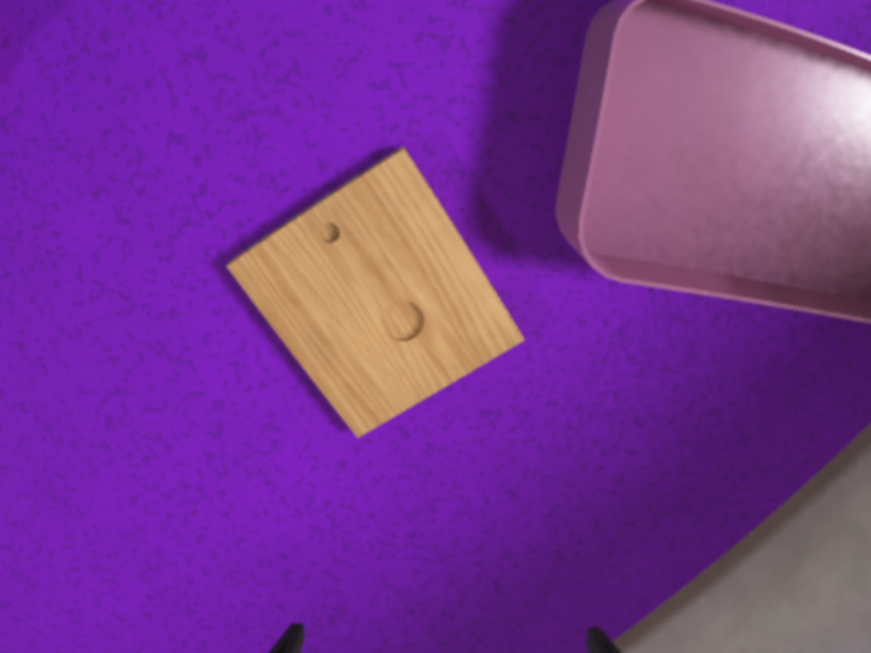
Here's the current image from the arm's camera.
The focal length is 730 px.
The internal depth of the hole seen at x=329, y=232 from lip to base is 0.004 meters.
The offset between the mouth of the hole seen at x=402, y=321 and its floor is 0.004 meters.
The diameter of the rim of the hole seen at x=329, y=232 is 0.013 meters.
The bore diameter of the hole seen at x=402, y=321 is 0.027 meters.
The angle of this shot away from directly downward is 22°.
